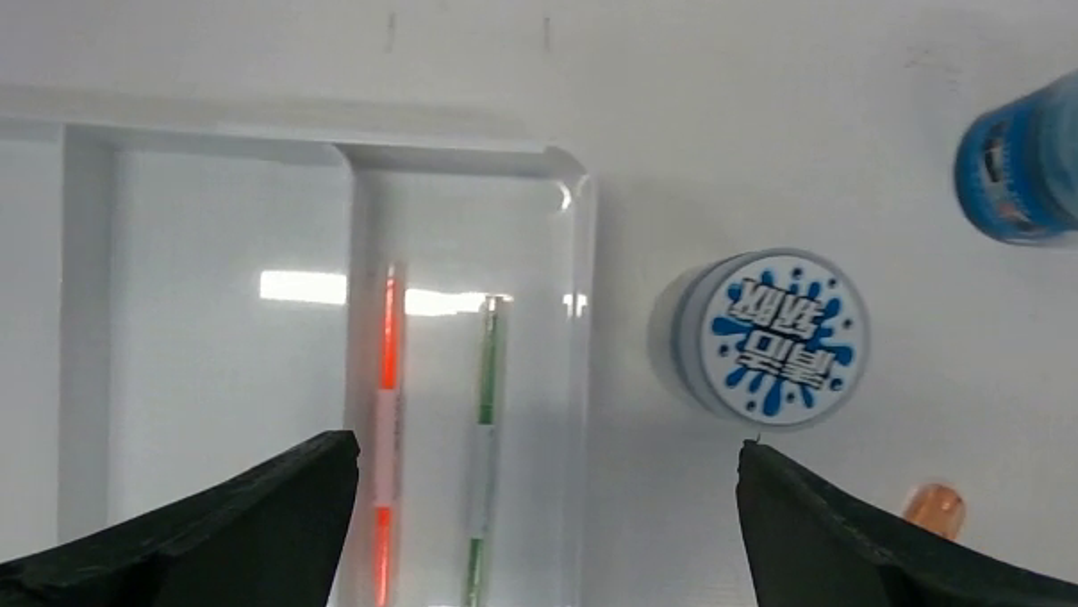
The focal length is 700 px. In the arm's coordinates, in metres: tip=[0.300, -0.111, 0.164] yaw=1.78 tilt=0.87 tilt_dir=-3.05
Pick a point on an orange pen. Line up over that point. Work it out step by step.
Orange pen: at (389, 359)
Going straight down, the gripper lands at: (510, 405)
Offset right in the picture: about -0.049 m
Offset up in the picture: about 0.019 m
Picture right, in the arm's axes = (cos(yaw), sin(yaw)) = (cos(1.78), sin(1.78)) = (-0.208, 0.978)
Picture up, in the arm's axes = (-sin(yaw), cos(yaw)) = (-0.978, -0.208)
Move = offset right * picture right + offset up * picture up = -0.049 * (-0.208, 0.978) + 0.019 * (-0.978, -0.208) = (-0.008, -0.052) m
Goal = tip + move = (0.300, -0.111) + (-0.008, -0.052) = (0.292, -0.163) m
Distance to move = sqrt((-0.008)^2 + (-0.052)^2) = 0.053 m
Lined up before the move (within 0.02 m)? 0.053 >= 0.02, so no
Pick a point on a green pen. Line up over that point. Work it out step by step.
Green pen: at (493, 336)
Going straight down, the gripper lands at: (510, 405)
Offset right in the picture: about -0.007 m
Offset up in the picture: about 0.029 m
Picture right, in the arm's axes = (cos(yaw), sin(yaw)) = (cos(1.78), sin(1.78)) = (-0.208, 0.978)
Picture up, in the arm's axes = (-sin(yaw), cos(yaw)) = (-0.978, -0.208)
Move = offset right * picture right + offset up * picture up = -0.007 * (-0.208, 0.978) + 0.029 * (-0.978, -0.208) = (-0.027, -0.013) m
Goal = tip + move = (0.300, -0.111) + (-0.027, -0.013) = (0.273, -0.124) m
Distance to move = sqrt((-0.027)^2 + (-0.013)^2) = 0.030 m
Lined up before the move (within 0.02 m)? 0.030 >= 0.02, so no
